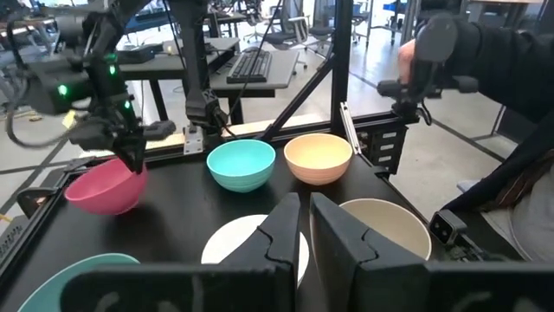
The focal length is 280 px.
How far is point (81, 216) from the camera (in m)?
0.58
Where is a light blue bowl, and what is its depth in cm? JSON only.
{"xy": [241, 160], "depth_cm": 67.0}
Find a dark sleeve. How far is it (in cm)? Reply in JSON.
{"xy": [503, 56], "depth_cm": 42.9}
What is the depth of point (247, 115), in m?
2.87
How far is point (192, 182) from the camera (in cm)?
66.3
